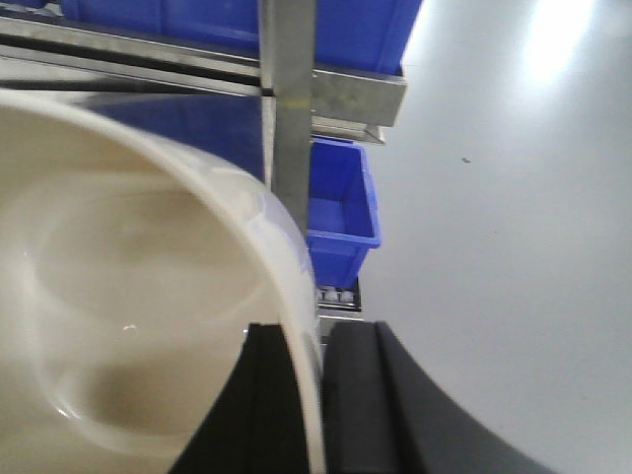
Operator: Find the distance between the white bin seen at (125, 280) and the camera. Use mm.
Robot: 167 mm
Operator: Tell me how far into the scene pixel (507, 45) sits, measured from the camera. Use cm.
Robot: 240.7 cm
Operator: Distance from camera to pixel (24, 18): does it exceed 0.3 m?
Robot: yes
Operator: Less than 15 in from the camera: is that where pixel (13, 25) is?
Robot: no
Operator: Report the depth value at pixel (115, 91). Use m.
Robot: 0.601 m
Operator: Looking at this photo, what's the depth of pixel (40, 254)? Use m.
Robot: 0.161 m
